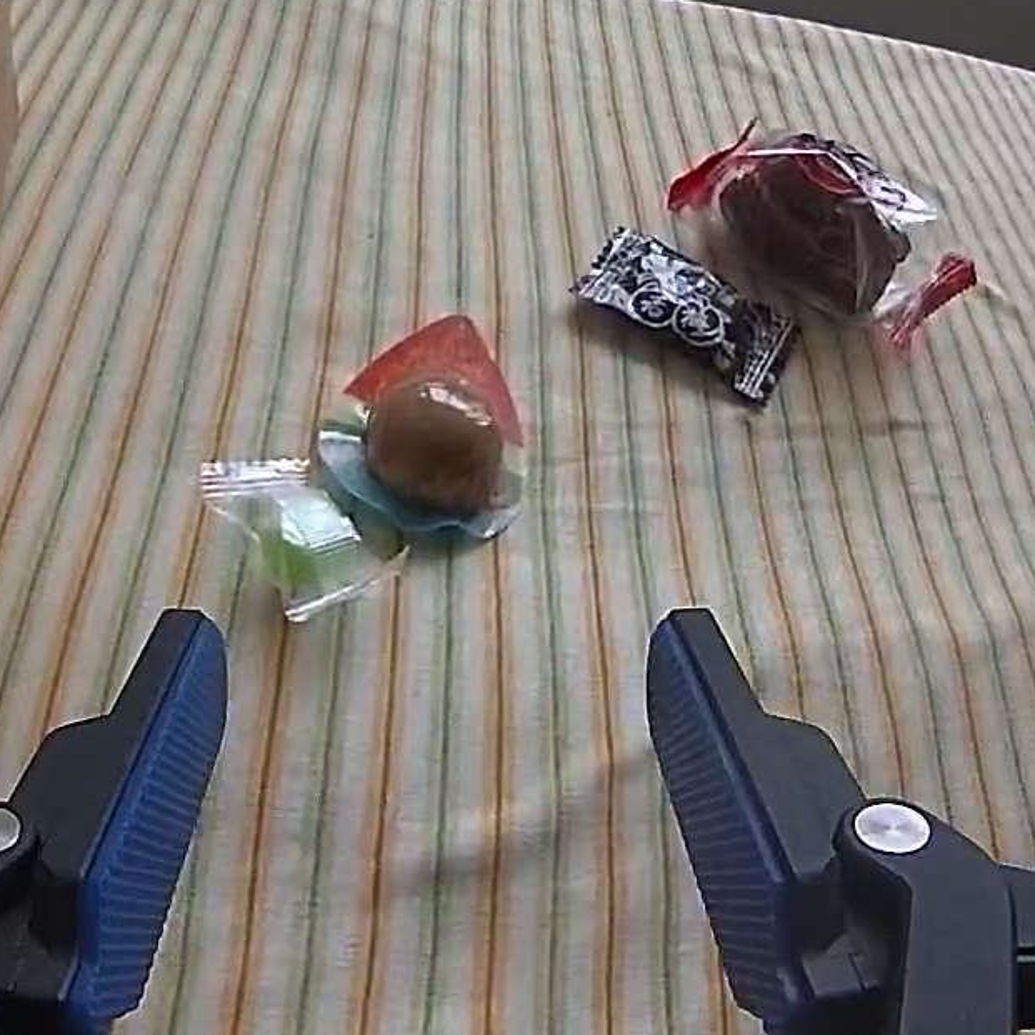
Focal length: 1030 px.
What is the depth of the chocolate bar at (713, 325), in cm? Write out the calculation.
Real size ≈ 5.1 cm
Edge pixels: (598, 254), (782, 368)
Apparent size = √((782 - 598)² + (368 - 254)²) = 216 px
Depth = focal length · real size / apparent size = 1030 · 5.1 / 216 = 24.3 cm
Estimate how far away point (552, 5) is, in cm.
32.7
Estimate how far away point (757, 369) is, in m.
0.225
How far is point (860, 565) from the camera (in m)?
0.195
